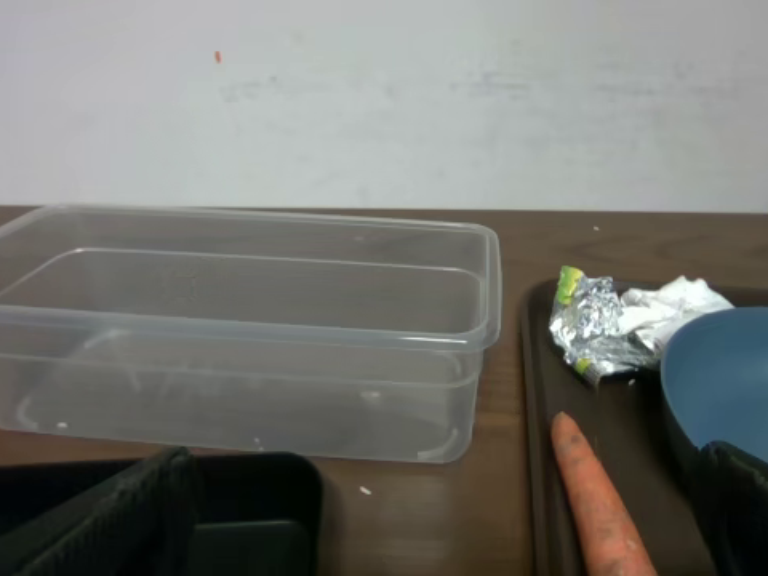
Viewed in portrait after a clockwise quarter-turn, does the shallow black tray near (615, 410) lie toward the bottom or top?
(A) bottom
(B) top
(A)
If the photo were flipped horizontally, which side would the shallow black tray near (615, 410) be on, right or left?
(A) right
(B) left
(B)
